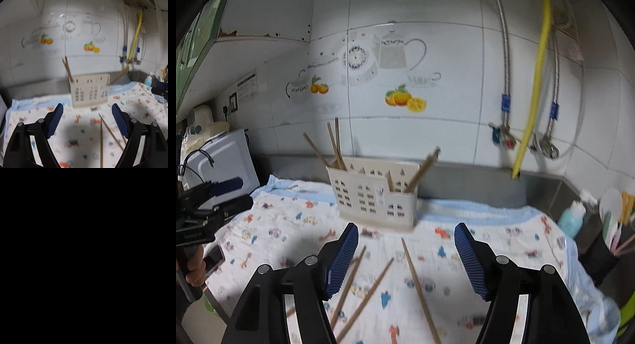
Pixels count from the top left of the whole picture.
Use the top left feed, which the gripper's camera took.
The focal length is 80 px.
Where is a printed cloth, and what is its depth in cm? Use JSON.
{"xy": [81, 129], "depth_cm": 27.4}
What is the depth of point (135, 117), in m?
0.317
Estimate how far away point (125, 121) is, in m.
0.071
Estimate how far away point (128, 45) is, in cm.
48.5
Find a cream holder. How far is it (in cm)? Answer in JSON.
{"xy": [89, 90], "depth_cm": 34.1}
